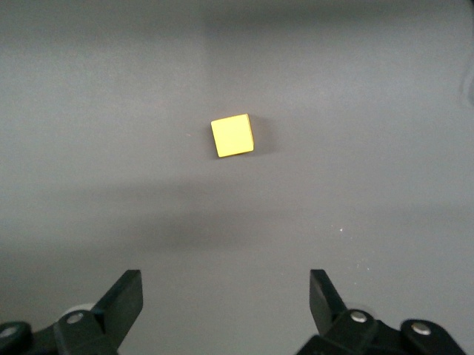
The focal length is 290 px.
would the block @ [231, 131] be more than 30mm across yes
